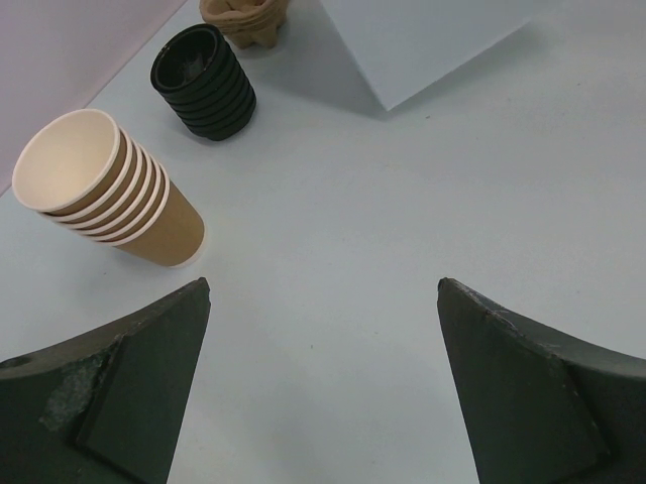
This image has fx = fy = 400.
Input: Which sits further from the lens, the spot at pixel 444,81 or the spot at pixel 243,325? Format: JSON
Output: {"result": "spot at pixel 444,81"}
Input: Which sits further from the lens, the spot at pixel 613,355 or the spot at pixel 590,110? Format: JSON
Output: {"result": "spot at pixel 590,110"}
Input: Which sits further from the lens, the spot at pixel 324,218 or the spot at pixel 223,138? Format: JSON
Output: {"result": "spot at pixel 223,138"}
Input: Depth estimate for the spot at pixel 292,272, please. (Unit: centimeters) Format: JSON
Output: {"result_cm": 37.0}
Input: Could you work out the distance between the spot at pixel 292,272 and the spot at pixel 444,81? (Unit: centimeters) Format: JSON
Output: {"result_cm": 26.2}
